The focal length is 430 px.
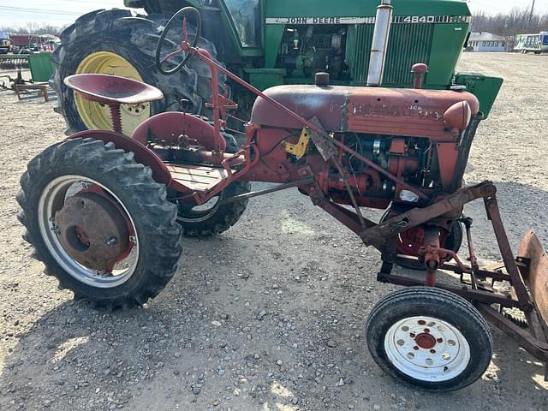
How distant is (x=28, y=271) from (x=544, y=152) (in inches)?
282

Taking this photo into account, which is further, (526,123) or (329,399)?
(526,123)

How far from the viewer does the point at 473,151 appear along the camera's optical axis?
22.1 ft

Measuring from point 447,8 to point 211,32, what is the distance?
9.99 ft

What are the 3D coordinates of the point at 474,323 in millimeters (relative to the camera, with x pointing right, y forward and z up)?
(980, 2074, -574)

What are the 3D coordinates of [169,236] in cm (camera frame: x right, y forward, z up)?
(-62, 254, -19)

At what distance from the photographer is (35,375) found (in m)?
2.30

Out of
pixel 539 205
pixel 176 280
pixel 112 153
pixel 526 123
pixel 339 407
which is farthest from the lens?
pixel 526 123

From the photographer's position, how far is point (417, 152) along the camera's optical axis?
2.60m

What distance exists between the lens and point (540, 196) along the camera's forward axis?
4.87 meters

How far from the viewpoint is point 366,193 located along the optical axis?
2.79 metres

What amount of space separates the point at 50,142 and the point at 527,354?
684cm

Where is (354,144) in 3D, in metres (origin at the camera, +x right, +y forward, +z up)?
(0.50, 2.67, 0.39)

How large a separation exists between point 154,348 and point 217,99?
162 centimetres

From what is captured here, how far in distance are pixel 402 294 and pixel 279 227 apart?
201 centimetres

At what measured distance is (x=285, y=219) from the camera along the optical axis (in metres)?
4.27

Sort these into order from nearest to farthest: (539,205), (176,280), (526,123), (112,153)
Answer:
(112,153) < (176,280) < (539,205) < (526,123)

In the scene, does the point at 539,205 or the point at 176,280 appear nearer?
the point at 176,280

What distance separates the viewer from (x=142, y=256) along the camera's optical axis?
8.43ft

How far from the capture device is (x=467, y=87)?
5.04 meters

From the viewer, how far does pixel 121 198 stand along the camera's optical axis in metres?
2.53

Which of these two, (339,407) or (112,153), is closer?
(339,407)

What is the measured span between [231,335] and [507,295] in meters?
1.65
